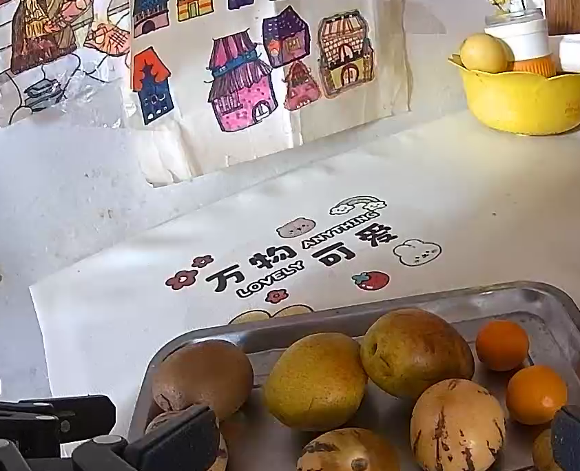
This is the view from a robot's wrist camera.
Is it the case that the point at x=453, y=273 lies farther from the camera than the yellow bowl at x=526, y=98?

no

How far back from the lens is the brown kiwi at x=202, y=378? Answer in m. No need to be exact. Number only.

0.30

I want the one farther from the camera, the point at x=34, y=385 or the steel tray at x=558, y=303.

point at x=34, y=385

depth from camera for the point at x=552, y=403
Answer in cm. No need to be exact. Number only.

24

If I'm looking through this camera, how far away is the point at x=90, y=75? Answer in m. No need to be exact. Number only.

0.50

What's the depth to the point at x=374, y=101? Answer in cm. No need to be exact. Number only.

67

